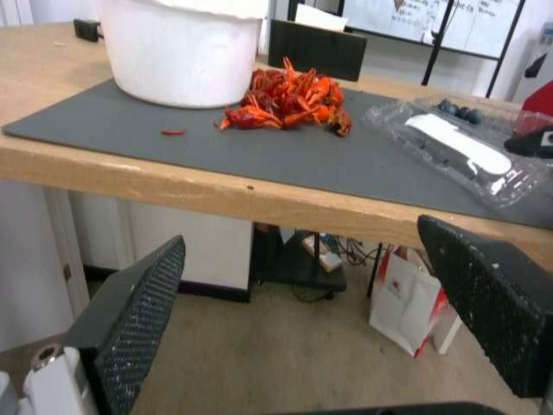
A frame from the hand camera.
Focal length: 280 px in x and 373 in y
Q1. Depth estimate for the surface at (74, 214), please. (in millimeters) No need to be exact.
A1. about 1008 mm

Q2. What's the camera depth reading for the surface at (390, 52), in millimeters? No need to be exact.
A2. about 2632 mm

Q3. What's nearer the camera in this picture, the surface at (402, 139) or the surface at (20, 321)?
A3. the surface at (402, 139)

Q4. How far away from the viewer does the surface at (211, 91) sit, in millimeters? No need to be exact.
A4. about 344 mm

